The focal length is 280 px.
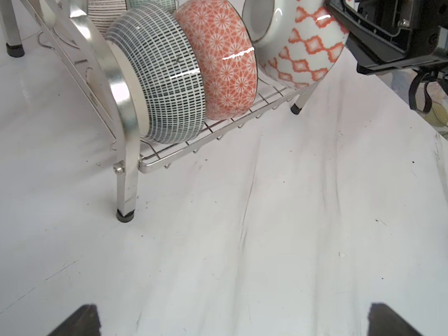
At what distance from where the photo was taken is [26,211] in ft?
0.819

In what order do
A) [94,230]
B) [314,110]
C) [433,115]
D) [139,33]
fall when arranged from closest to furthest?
1. [139,33]
2. [94,230]
3. [314,110]
4. [433,115]

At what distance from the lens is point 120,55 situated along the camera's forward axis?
0.197 meters

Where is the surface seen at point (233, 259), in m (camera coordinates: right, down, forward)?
(0.011, 0.088, 0.289)

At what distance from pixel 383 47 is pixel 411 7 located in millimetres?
37

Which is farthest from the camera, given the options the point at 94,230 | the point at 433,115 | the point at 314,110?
the point at 433,115

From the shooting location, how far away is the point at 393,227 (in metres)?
0.392

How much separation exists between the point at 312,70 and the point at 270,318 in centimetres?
22.3

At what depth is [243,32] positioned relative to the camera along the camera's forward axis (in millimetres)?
232

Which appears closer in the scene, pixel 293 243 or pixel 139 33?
pixel 139 33

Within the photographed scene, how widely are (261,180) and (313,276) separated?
0.121 metres

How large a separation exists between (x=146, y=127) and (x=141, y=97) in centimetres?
2.5

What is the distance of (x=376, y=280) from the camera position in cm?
33.3

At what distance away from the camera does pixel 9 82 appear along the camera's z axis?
1.005 feet

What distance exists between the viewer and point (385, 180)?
0.440 meters

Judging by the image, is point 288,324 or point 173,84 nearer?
point 173,84

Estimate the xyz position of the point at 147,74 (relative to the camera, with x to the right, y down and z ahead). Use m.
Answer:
(-0.054, -0.062, 0.197)

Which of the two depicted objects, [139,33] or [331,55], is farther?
[331,55]

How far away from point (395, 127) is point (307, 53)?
0.405 m

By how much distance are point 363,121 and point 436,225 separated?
0.659 ft

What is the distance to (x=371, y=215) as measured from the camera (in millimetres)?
388

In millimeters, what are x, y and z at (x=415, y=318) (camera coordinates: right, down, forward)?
(229, 169, 325)

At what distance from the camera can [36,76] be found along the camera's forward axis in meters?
0.322
